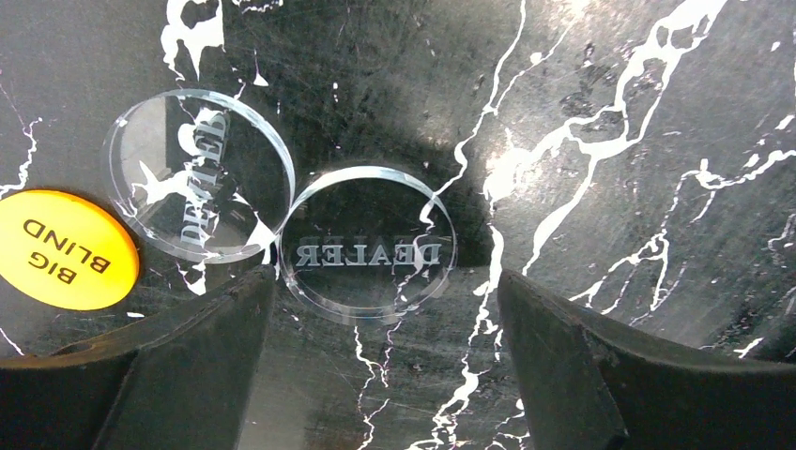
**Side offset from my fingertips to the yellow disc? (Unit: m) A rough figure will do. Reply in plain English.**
For the fingers to line up with the yellow disc, the hand should shift 0.11 meters to the left.

